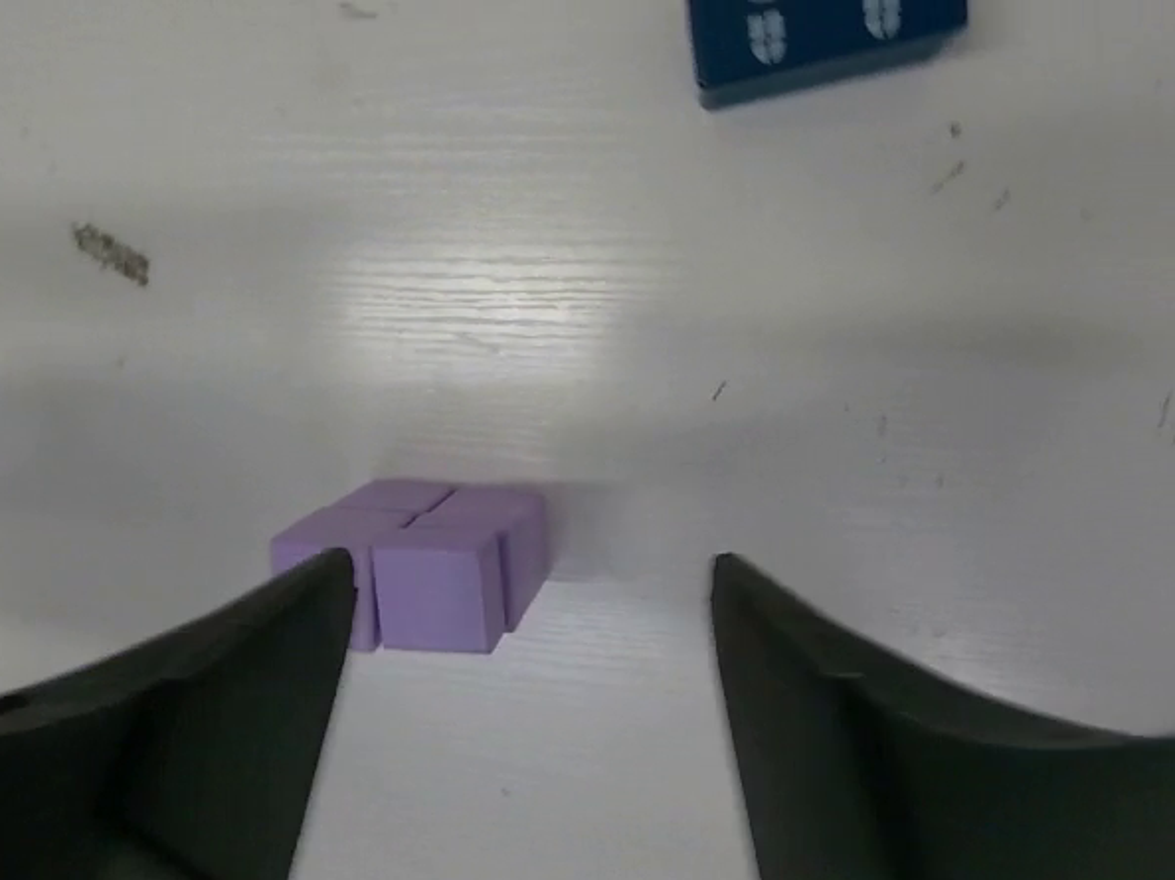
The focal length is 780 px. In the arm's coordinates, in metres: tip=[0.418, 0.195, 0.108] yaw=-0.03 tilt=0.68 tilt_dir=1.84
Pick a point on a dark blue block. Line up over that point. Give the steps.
Dark blue block: at (760, 48)
Going straight down, the gripper lands at: (614, 464)
Error right in the image ≈ 0.038 m
Error up in the image ≈ 0.107 m
Image right, in the arm's axes = (cos(yaw), sin(yaw)) = (cos(-0.03), sin(-0.03)) = (1.000, -0.030)
Image up, in the arm's axes = (-sin(yaw), cos(yaw)) = (0.030, 1.000)
Move = error right · image right + error up · image up = 0.038 · (1.000, -0.030) + 0.107 · (0.030, 1.000) = (0.041, 0.106) m
New position = tip + move = (0.418, 0.195) + (0.041, 0.106) = (0.459, 0.301) m
Distance to move = √(0.041² + 0.106²) = 0.114 m
Lined up to begin with (within 0.02 m)? 0.114 ≥ 0.02, so no
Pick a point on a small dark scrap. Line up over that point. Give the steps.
Small dark scrap: at (117, 258)
Going straight down, the gripper lands at: (614, 464)
Error right in the image ≈ -0.168 m
Error up in the image ≈ 0.063 m
Image right, in the arm's axes = (cos(yaw), sin(yaw)) = (cos(-0.03), sin(-0.03)) = (1.000, -0.030)
Image up, in the arm's axes = (-sin(yaw), cos(yaw)) = (0.030, 1.000)
Move = error right · image right + error up · image up = -0.168 · (1.000, -0.030) + 0.063 · (0.030, 1.000) = (-0.166, 0.068) m
New position = tip + move = (0.418, 0.195) + (-0.166, 0.068) = (0.252, 0.263) m
Distance to move = √((-0.166)² + 0.068²) = 0.179 m
Lined up to begin with (within 0.02 m)? 0.179 ≥ 0.02, so no
